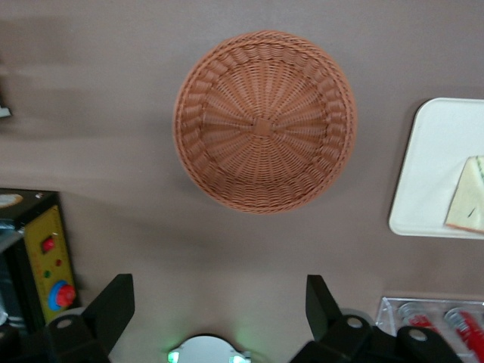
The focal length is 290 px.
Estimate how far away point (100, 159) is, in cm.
55.6
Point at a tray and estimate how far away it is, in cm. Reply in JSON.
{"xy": [431, 165], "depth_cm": 53.8}
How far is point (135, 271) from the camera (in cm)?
65.0
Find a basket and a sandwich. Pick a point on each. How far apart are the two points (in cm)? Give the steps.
Basket: at (265, 121), depth ≈ 50.9 cm
Sandwich: at (467, 198), depth ≈ 53.3 cm
Gap across the image ≈ 39.5 cm
Depth gap = 53.3 - 50.9 = 2.4 cm
Straight-line distance = sqrt(gap across the image^2 + depth gap^2) = sqrt(39.5^2 + 2.4^2) = 39.6 cm
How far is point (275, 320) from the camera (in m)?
0.690
